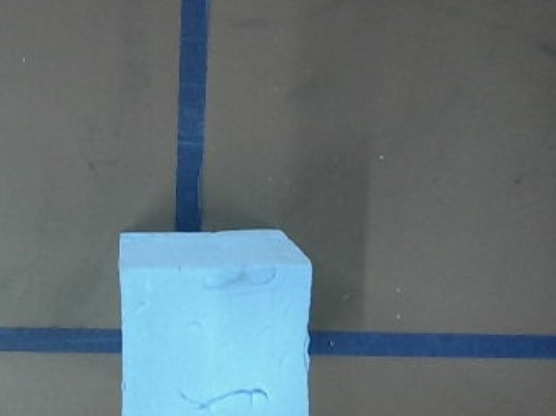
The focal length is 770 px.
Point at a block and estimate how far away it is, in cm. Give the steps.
Pixel: (218, 304)
Edge pixels: (124, 341), (308, 339)
Size in the image = √((308 - 124)² + (341 - 339)²) = 184 px
Real size ≈ 5.7 cm
Depth = focal length · real size / size in the image = 770 · 5.7 / 184 = 23.9 cm
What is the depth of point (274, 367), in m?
0.242
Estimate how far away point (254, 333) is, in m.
0.239
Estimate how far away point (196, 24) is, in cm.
27.4
